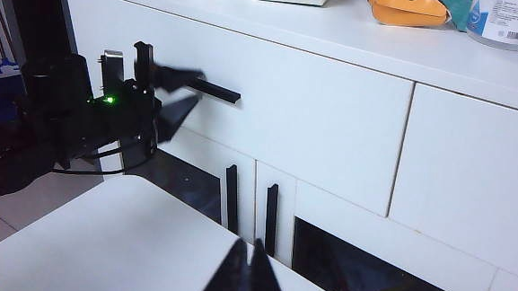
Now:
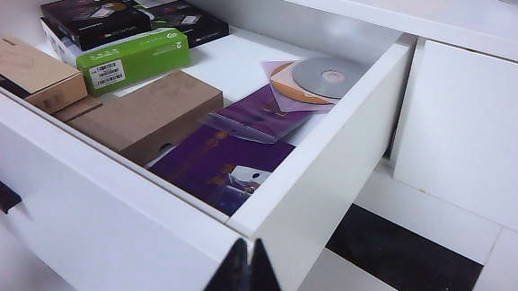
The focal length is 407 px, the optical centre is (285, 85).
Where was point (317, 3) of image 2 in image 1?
[312, 46]
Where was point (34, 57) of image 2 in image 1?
hidden
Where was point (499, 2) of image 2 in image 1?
[486, 46]
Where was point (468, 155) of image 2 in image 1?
[461, 196]
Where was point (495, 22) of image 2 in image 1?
[481, 67]
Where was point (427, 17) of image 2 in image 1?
[417, 61]
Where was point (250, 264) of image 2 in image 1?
on the gripper
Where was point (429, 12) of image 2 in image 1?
[419, 56]
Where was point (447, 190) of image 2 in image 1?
[442, 231]
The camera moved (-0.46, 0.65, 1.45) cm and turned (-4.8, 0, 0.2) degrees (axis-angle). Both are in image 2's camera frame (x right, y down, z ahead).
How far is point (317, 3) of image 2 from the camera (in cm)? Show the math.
In image 1: (312, 46)
Lens distortion: small
With the camera's turn undone = (312, 46) rotated by (4.8, 0, -0.2) degrees = (312, 11)
Disparity in y = 11 - 3 = 8 px, too small to triangulate
Estimated depth ≈ 44.2 cm
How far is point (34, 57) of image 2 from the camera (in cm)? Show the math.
In image 1: hidden, so can't triangulate
Estimated depth ≈ 47.7 cm
